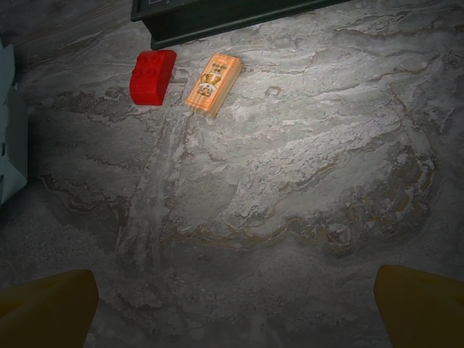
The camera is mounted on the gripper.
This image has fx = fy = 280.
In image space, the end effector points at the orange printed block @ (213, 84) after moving up.
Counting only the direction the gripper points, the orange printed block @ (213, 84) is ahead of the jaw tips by 7.9 inches.
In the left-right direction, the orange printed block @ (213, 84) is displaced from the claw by 0.7 inches left.
